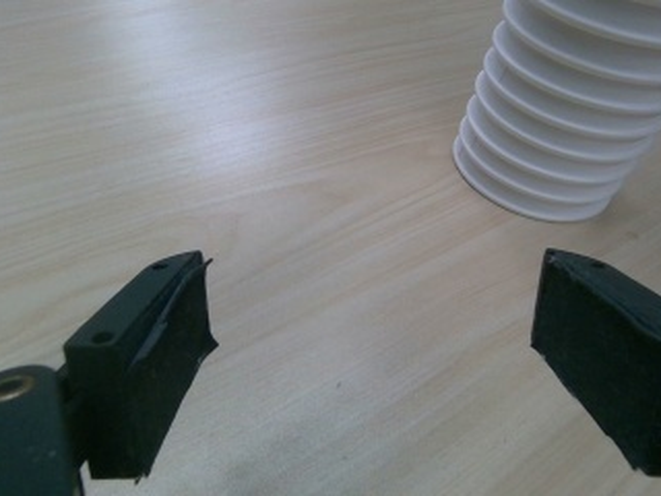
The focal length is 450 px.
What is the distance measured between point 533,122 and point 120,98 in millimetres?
225

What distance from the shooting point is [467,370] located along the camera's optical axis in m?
0.168

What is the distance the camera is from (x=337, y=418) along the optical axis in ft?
0.496

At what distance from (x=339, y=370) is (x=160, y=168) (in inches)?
5.41

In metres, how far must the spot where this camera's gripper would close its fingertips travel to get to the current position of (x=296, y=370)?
0.064

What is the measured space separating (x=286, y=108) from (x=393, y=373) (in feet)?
0.577

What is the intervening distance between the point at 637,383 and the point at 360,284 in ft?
0.408

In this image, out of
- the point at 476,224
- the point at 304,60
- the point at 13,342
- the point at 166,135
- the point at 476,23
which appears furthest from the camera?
the point at 476,23

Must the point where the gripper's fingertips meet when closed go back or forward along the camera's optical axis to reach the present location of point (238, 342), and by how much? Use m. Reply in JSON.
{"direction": "forward", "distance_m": 0.053}

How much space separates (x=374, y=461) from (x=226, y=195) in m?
0.135

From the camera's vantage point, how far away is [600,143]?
194 mm

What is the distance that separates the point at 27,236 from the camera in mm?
188

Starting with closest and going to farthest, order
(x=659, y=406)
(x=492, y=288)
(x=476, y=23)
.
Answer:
1. (x=659, y=406)
2. (x=492, y=288)
3. (x=476, y=23)

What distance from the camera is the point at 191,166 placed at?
22.8cm

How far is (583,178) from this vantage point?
206 millimetres

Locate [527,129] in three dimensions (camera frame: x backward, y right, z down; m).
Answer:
(-0.200, 0.088, -0.053)

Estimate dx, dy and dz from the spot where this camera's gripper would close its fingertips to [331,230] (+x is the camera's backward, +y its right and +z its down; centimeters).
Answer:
(-9.5, -0.9, -1.6)

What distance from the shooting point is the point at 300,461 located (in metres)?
0.141

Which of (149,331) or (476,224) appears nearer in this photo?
(149,331)

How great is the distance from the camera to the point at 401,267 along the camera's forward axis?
19.7 cm

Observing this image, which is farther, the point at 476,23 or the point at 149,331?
the point at 476,23

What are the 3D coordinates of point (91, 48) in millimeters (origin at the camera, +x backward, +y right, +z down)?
(-296, -159, -133)

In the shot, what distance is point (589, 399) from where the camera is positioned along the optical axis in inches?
3.26

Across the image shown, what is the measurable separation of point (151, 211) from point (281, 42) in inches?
7.42

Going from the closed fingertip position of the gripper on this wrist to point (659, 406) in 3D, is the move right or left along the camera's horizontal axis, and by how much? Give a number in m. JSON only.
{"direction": "right", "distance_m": 0.040}

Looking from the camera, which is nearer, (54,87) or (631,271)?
(631,271)

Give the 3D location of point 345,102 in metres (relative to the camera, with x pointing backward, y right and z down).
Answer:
(-0.283, 0.010, -0.092)
